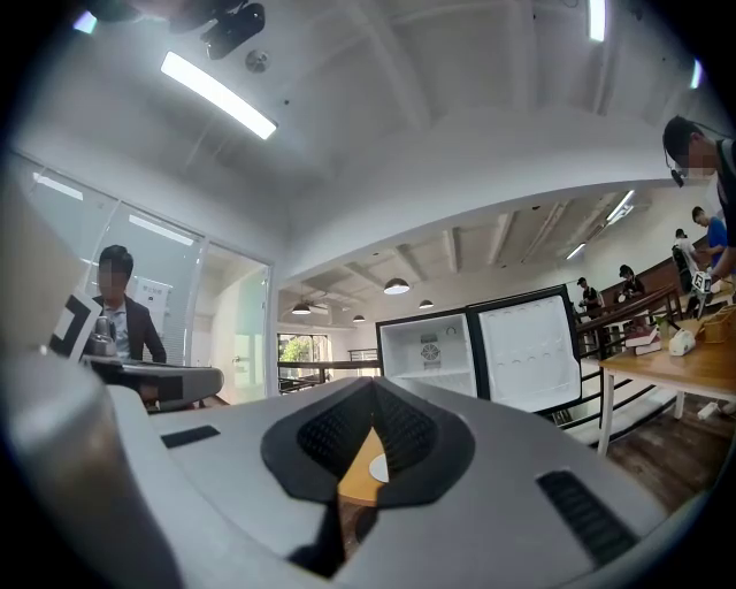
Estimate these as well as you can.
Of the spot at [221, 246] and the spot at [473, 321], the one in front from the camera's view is the spot at [473, 321].
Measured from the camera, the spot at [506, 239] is 3.71 m away.
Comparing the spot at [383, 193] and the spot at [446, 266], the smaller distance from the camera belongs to the spot at [383, 193].
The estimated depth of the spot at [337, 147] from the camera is 2.00 m.
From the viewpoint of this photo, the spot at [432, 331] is 0.85 m away.
